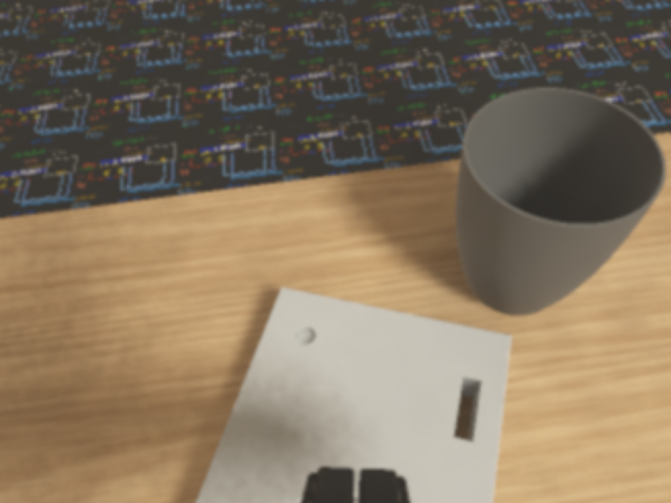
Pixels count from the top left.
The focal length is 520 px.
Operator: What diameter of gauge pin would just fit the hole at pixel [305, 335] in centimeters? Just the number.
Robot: 0.8
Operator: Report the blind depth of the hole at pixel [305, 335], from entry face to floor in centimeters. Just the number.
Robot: 0.4
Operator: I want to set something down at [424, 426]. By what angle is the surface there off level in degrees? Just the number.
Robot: 0
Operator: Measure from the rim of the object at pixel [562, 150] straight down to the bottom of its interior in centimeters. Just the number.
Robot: 7.2
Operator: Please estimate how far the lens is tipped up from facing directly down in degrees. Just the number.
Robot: 36
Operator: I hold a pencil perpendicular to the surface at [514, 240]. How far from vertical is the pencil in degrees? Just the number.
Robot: 88
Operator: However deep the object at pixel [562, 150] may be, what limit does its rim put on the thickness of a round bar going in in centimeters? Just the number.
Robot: 6.6
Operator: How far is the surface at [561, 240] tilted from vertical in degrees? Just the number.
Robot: 1
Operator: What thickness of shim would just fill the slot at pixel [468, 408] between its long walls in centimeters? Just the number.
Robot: 0.7
